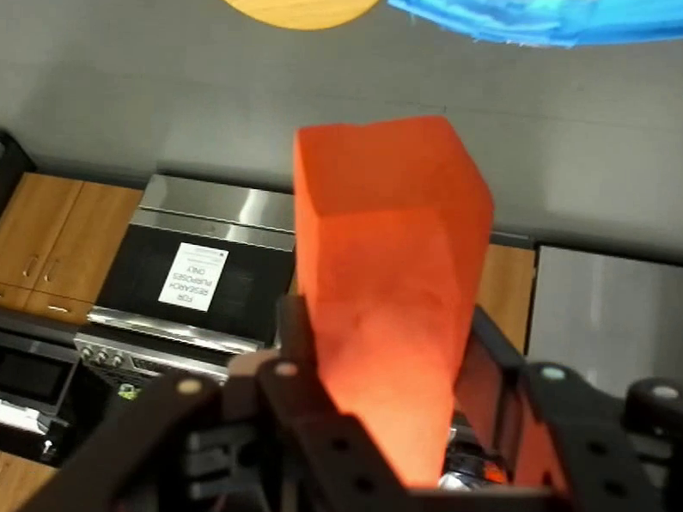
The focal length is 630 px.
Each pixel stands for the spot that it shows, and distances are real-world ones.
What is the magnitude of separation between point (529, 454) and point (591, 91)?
189.5 cm

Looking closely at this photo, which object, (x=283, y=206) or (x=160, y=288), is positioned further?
(x=283, y=206)

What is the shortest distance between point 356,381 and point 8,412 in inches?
104.14

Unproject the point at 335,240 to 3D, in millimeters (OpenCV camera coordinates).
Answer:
(-1, -3, 130)

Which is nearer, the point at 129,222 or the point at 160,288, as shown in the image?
the point at 160,288

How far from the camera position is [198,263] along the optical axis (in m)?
2.404

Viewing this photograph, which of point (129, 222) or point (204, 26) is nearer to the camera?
point (204, 26)

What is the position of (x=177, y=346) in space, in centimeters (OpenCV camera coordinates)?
(-58.7, 32.5, 219.8)

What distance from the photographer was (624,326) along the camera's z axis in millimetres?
2251

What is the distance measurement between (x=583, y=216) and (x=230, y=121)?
1290mm

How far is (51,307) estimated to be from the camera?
93.70 inches

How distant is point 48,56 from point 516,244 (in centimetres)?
186.6

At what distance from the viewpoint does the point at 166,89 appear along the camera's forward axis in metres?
2.199

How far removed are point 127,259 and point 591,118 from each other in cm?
170.1

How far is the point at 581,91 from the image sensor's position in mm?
1845

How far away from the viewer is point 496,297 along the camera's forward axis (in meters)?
2.310

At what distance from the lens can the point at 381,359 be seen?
15.0 centimetres

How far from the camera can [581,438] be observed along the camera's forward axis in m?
0.102

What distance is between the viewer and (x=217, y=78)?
209.1 centimetres

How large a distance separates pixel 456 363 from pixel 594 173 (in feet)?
6.969

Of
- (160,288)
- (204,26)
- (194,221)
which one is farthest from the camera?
(194,221)

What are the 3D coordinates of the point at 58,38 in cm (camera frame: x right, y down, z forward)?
(-96.6, -74.7, 208.3)

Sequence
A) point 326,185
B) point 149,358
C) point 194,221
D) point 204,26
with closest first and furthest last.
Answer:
point 326,185, point 204,26, point 149,358, point 194,221
